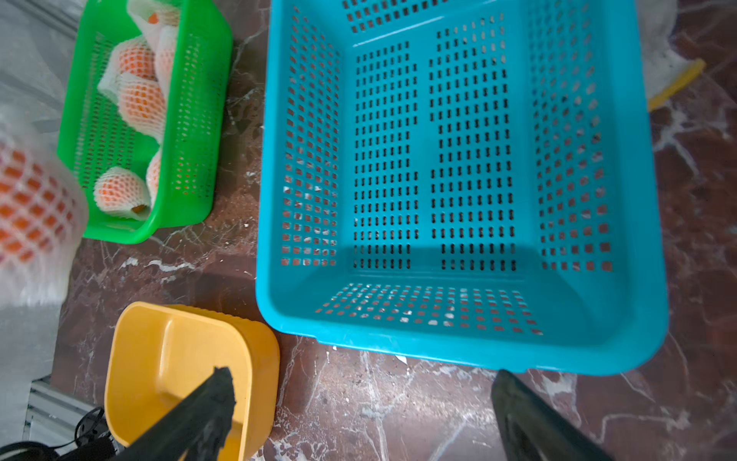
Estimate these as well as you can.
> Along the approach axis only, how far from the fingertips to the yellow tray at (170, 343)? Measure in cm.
22 cm
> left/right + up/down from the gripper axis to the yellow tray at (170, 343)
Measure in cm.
left 29 cm and down 23 cm
